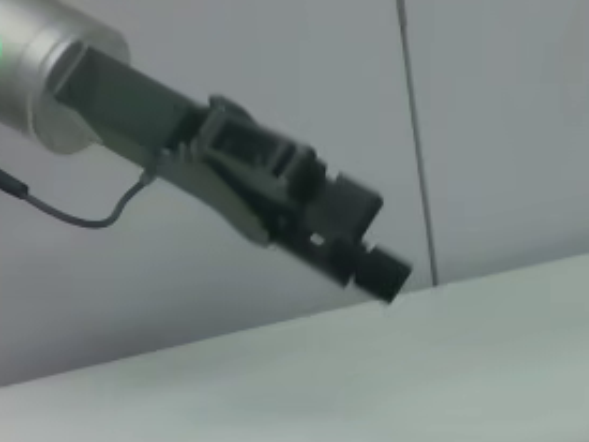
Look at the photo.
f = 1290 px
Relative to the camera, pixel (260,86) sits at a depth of 882 millimeters.
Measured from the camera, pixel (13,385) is 855 millimeters away.
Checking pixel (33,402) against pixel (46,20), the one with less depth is pixel (46,20).
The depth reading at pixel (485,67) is 910 millimeters.
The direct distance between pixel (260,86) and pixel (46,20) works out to 332 millimeters.
